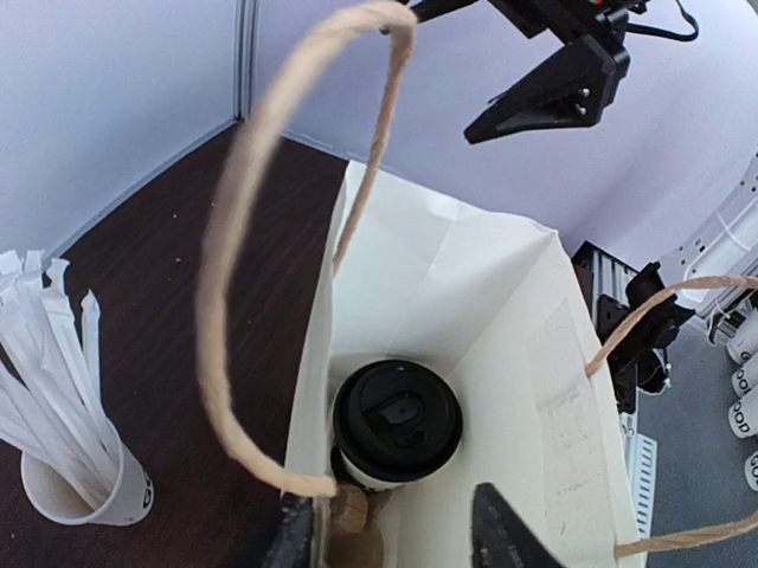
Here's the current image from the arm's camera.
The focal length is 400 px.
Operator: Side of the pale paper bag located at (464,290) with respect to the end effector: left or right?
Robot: That's right.
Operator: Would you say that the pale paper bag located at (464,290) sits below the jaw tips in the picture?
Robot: No.
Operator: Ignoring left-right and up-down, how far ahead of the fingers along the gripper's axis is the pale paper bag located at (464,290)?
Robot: 5.7 in in the pointing direction.
